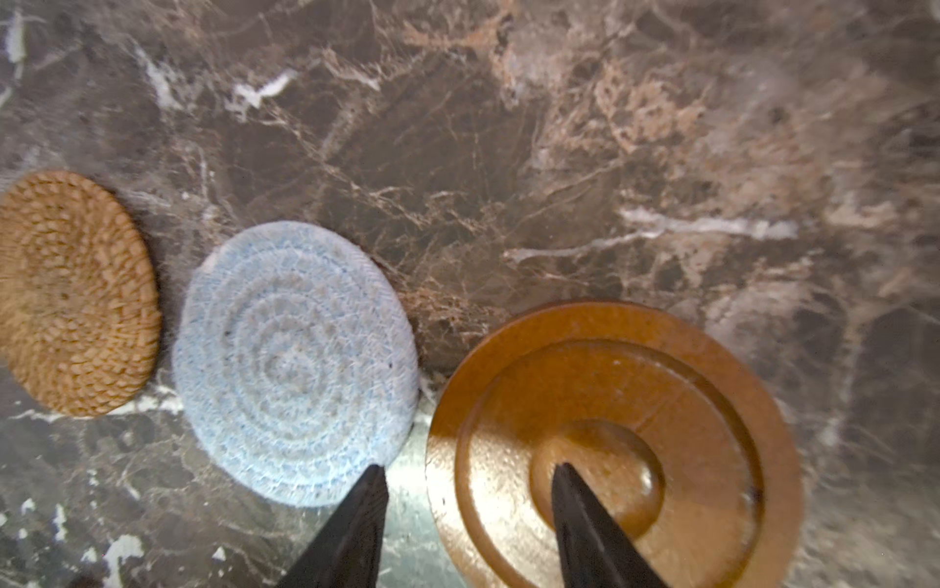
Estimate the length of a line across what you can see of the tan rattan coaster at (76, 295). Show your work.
Actual size ≈ 10.5 cm
Edge pixels: (81, 175), (81, 417)
Apparent size = 417 - 175 = 242 px
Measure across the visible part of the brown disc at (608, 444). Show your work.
Actual size ≈ 10.6 cm
Edge pixels: (426, 444), (794, 444)
Apparent size = 794 - 426 = 368 px
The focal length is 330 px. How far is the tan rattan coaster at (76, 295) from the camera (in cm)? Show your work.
Depth = focal length × actual size / apparent size = 330 × 10.5 / 242 = 14.3 cm
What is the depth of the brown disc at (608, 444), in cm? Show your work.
Depth = focal length × actual size / apparent size = 330 × 10.6 / 368 = 9.5 cm
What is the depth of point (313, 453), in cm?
13.0
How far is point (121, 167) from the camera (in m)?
0.14
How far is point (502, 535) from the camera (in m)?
0.11
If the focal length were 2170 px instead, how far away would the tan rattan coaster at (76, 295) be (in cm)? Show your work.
Depth = focal length × actual size / apparent size = 2170 × 10.5 / 242 = 94.2 cm
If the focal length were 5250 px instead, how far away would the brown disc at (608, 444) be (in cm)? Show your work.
Depth = focal length × actual size / apparent size = 5250 × 10.6 / 368 = 151.2 cm
